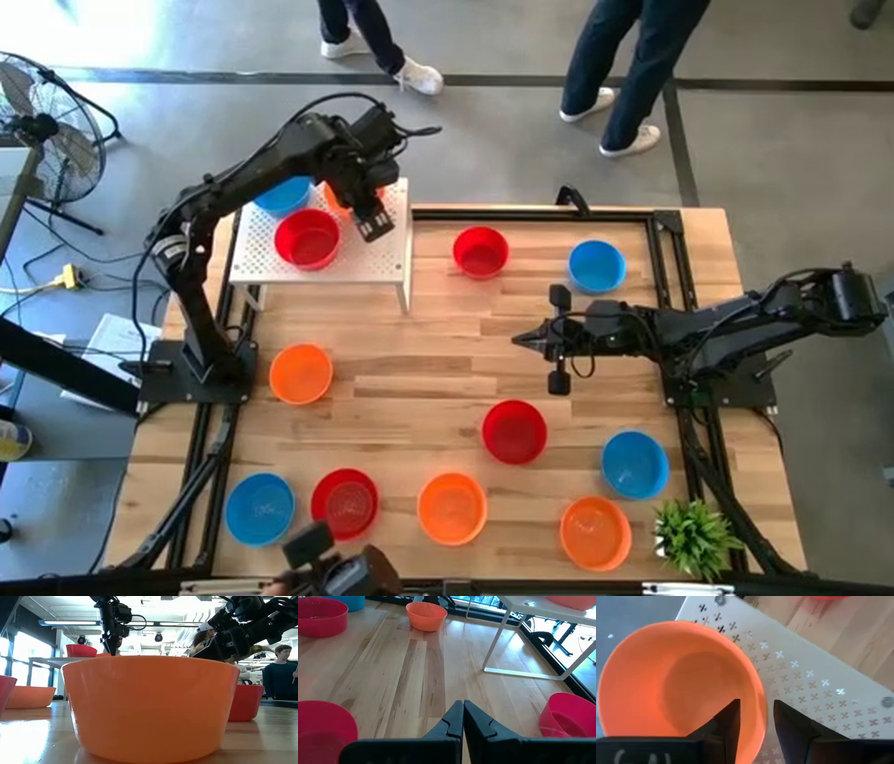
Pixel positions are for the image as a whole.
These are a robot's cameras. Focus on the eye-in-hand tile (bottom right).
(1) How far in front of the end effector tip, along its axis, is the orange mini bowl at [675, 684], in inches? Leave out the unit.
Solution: 1.7
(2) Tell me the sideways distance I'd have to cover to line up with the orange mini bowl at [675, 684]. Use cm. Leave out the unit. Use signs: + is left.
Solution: +8.0
